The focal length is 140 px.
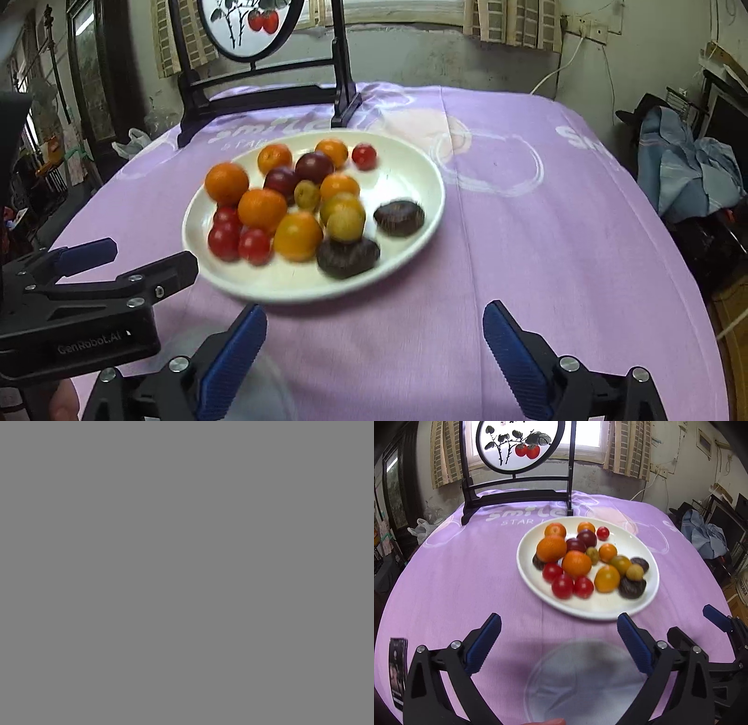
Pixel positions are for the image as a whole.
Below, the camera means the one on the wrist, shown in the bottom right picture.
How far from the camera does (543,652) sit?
0.521 ft

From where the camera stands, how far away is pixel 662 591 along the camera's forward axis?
0.22 metres

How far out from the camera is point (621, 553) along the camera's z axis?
282mm

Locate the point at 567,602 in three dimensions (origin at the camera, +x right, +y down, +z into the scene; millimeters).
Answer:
(11, 38, 194)

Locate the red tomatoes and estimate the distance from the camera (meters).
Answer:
(562,586), 0.183 meters

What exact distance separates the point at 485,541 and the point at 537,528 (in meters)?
0.13

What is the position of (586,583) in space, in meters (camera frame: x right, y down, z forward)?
(0.037, 0.012, 0.190)

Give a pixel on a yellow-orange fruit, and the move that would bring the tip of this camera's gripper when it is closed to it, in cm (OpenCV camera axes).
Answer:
[606, 577], offset (6.7, -3.1, 6.1)

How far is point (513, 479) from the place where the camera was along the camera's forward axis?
348 mm

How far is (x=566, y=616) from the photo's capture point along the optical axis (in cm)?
19.1

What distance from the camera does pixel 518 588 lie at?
8.64 inches

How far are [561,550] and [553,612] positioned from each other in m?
0.09

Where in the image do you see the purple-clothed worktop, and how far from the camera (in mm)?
[456,573], 232 mm

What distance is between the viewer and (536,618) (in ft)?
0.62

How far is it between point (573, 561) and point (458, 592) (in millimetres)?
201

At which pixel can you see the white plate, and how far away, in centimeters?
(626, 537), 29.3 centimeters

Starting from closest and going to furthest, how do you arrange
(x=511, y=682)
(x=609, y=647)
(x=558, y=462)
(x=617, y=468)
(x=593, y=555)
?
(x=511, y=682), (x=609, y=647), (x=593, y=555), (x=617, y=468), (x=558, y=462)

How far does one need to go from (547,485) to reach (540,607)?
0.99m

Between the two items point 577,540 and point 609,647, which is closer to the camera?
point 609,647

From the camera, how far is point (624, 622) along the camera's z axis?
3.86 inches

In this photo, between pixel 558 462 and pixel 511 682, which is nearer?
pixel 511 682
